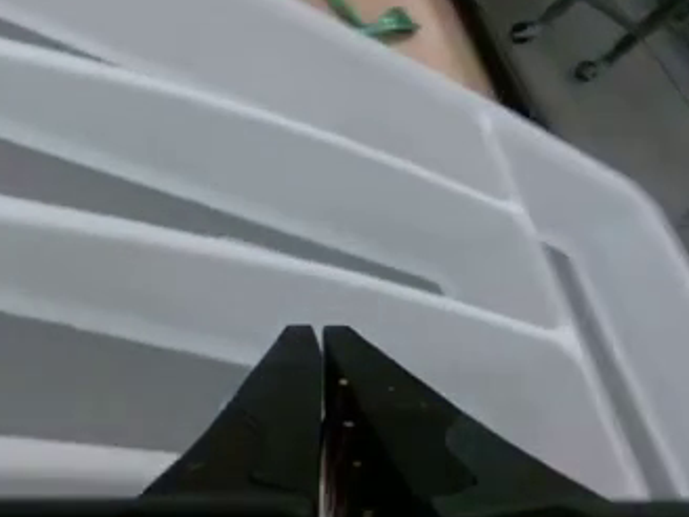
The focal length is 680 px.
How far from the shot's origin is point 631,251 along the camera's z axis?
37.3 cm

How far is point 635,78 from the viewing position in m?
4.79

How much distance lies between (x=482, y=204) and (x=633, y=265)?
0.14 metres

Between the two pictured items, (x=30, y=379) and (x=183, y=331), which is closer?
(x=30, y=379)

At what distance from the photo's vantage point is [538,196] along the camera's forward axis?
1.200 ft

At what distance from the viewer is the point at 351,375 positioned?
0.285ft

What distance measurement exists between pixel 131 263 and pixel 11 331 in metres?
0.04

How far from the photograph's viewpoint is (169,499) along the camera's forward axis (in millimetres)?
36

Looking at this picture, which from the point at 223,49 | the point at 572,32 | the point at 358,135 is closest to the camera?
the point at 223,49

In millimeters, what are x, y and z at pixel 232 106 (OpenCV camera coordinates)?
(-36, -49, 215)

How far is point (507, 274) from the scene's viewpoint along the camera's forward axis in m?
0.28

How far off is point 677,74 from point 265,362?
5837 mm

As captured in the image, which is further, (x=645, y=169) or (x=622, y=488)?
(x=645, y=169)

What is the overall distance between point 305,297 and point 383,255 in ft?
0.26

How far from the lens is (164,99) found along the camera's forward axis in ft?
0.67

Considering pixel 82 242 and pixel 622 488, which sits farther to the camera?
pixel 622 488

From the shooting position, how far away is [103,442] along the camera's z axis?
0.16 meters

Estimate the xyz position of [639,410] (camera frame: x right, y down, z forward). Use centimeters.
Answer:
(13.6, 7.1, 34.2)

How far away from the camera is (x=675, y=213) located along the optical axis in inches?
143.77

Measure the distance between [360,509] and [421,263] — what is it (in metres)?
0.21

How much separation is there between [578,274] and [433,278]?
0.13 m

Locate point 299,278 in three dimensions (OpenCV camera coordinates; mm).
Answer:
(-13, 6, 195)

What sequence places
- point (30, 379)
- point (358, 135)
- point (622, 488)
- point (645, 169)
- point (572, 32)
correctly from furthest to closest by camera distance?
point (572, 32) → point (645, 169) → point (358, 135) → point (622, 488) → point (30, 379)
